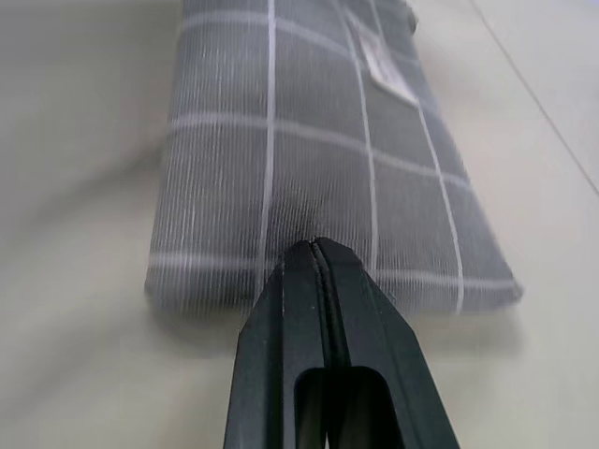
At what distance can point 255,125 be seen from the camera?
101mm

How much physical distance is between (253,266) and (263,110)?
44 mm

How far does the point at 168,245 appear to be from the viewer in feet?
0.279

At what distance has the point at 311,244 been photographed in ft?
0.283

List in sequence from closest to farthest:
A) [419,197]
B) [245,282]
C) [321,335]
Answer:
[321,335] < [245,282] < [419,197]

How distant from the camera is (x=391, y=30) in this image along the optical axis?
0.600 ft

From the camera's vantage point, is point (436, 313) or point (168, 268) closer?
point (168, 268)

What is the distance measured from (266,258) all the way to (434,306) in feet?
0.187

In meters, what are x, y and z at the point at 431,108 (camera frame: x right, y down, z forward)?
(0.061, -0.052, 0.164)

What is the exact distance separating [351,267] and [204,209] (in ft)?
0.126

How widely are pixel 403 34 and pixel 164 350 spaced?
189mm

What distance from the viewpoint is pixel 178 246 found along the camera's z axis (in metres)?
0.085

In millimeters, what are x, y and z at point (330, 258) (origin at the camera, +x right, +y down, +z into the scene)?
(8, 7, 77)

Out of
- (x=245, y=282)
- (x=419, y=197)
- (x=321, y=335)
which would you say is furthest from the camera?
(x=419, y=197)

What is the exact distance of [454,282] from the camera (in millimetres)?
120

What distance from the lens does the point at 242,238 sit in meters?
0.092

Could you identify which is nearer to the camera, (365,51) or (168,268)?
(168,268)

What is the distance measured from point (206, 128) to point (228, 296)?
0.043 meters

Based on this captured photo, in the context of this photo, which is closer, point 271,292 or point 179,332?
point 271,292

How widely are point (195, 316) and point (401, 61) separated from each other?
151 millimetres

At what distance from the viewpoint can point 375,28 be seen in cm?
17.0

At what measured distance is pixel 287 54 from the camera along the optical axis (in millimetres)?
113

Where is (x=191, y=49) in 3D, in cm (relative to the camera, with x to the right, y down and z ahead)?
(-3.0, -5.0, 10.5)
